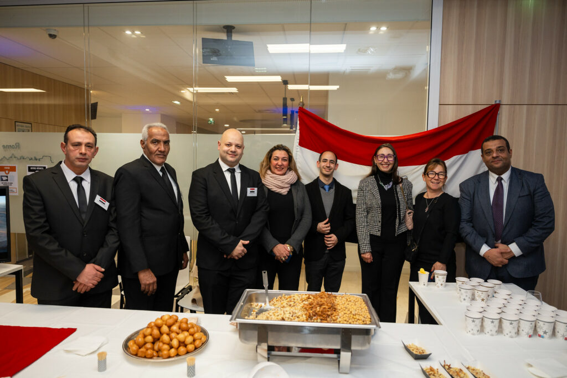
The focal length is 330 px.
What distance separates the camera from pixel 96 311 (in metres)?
1.85

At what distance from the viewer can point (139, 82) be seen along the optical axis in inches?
154

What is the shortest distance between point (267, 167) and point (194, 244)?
1477 millimetres

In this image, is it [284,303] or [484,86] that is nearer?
[284,303]

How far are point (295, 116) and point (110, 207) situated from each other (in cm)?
219

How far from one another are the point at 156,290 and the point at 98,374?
121 cm

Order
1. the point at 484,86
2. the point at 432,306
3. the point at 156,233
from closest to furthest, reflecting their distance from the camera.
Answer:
the point at 432,306 → the point at 156,233 → the point at 484,86

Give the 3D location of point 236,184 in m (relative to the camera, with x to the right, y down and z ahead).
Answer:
(-0.38, -0.04, 2.66)

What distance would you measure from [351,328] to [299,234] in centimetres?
152

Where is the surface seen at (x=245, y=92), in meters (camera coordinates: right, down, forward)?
(-0.45, -1.13, 3.84)

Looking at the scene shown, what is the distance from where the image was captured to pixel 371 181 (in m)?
3.04

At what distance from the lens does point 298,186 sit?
9.89 feet

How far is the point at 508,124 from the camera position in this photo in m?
3.51

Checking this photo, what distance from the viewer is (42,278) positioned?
2096 millimetres

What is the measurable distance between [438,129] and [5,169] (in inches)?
203

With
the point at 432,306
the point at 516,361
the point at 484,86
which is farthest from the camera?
the point at 484,86

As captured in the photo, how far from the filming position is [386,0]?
12.0ft

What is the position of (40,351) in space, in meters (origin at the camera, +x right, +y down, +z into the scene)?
(-1.06, 0.71, 1.43)

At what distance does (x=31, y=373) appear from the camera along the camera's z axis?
1300 millimetres

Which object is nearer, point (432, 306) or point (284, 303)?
point (284, 303)

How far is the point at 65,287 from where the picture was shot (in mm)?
2098

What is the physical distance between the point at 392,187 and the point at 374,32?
1873mm
